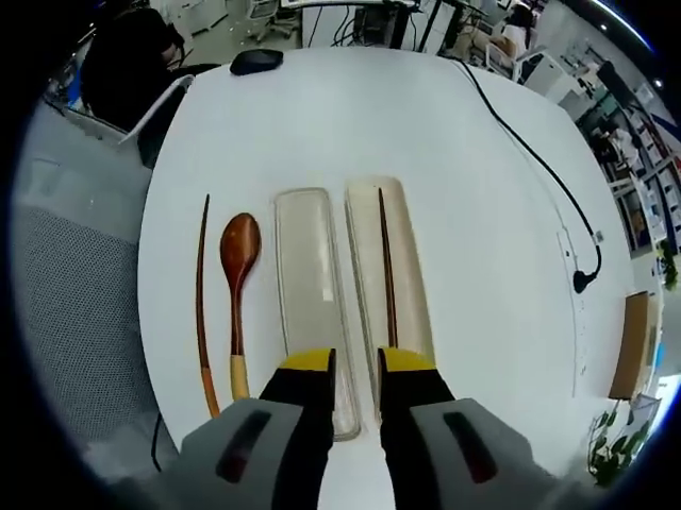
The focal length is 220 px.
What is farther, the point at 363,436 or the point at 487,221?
the point at 487,221

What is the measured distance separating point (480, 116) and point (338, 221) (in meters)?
0.315

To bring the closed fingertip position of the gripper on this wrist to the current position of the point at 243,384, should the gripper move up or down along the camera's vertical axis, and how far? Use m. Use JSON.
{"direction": "down", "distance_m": 0.064}

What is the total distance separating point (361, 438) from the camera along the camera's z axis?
0.497 ft

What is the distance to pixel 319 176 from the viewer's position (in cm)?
21.9

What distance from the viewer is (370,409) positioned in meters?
0.161

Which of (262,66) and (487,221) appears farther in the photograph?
(262,66)

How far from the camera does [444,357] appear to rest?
18.0cm

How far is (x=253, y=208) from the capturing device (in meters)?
0.203

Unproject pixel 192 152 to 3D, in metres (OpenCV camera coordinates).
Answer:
(-0.208, -0.125, 0.218)

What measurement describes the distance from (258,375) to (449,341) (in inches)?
6.96

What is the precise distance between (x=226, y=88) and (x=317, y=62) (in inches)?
6.45

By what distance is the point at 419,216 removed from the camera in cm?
21.7

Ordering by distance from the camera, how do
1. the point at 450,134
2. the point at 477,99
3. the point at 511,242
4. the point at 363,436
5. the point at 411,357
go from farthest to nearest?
the point at 477,99, the point at 450,134, the point at 511,242, the point at 363,436, the point at 411,357

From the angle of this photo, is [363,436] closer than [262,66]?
Yes

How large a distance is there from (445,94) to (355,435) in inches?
18.97

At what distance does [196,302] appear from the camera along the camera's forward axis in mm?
172

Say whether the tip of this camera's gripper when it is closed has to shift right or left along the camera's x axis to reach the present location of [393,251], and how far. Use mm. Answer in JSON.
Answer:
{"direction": "right", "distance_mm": 25}

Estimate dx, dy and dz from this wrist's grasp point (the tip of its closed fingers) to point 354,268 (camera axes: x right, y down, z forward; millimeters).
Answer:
(-9, -38, 67)

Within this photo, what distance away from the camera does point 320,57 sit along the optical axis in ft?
0.969

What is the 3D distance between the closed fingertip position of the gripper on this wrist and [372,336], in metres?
0.050

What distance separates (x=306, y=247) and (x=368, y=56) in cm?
38.5

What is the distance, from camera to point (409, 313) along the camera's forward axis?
179mm

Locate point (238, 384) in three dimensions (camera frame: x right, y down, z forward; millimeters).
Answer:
(-100, 119, 153)

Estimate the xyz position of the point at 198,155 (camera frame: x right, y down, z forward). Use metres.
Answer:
(-0.193, -0.117, 0.217)

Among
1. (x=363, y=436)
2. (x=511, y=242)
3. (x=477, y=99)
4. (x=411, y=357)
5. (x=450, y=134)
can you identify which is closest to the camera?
(x=411, y=357)

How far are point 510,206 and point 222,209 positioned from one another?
0.340m
